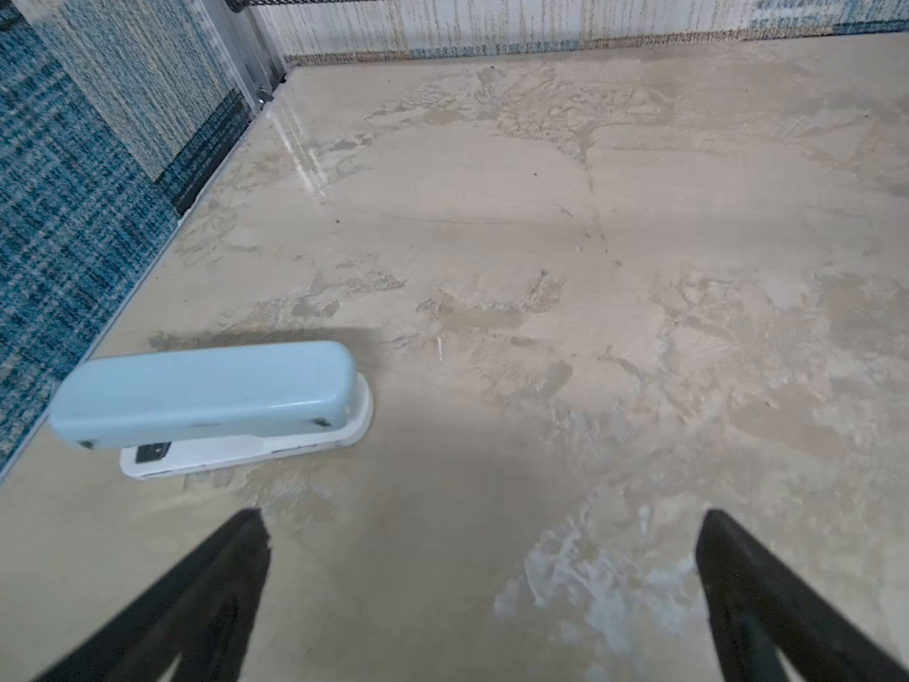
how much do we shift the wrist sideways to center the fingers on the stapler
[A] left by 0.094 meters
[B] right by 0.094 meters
A

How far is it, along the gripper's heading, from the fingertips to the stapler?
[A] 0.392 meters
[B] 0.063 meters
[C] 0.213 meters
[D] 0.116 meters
B

